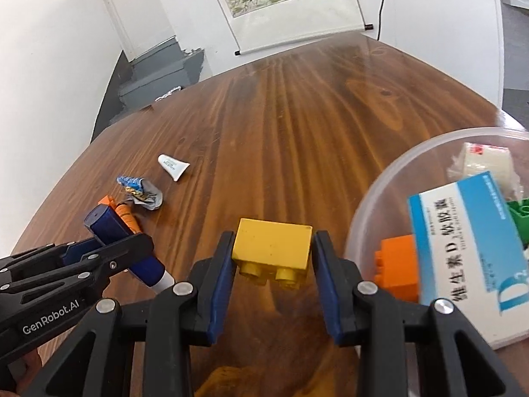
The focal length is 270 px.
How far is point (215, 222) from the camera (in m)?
0.251
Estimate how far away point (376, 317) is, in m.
0.062
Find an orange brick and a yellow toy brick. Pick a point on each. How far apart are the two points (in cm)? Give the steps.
Orange brick: at (397, 276), depth ≈ 11.4 cm
Yellow toy brick: at (268, 250), depth ≈ 10.4 cm
Difference across the image ≈ 6.6 cm
Depth difference = 11.4 - 10.4 = 1.0 cm
Straight-line distance = sqrt(difference across the image^2 + depth difference^2) = sqrt(6.6^2 + 1.0^2) = 6.7 cm
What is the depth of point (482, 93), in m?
0.930
